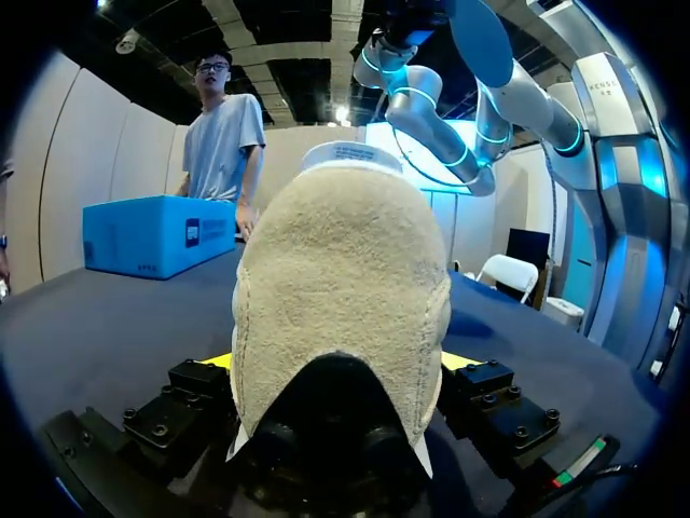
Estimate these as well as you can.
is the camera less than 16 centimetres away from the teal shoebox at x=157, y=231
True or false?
False
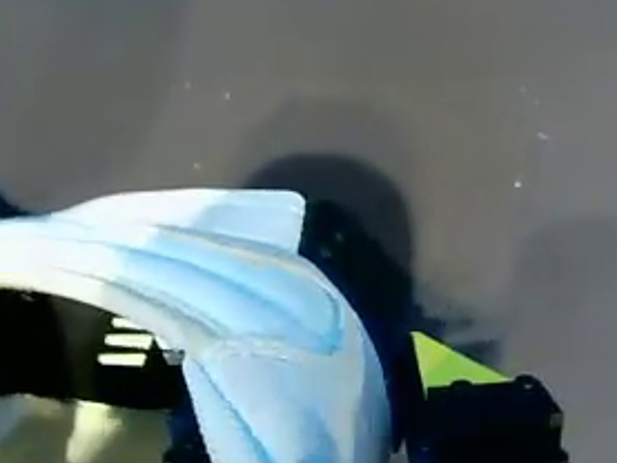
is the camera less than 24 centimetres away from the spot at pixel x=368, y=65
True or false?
True
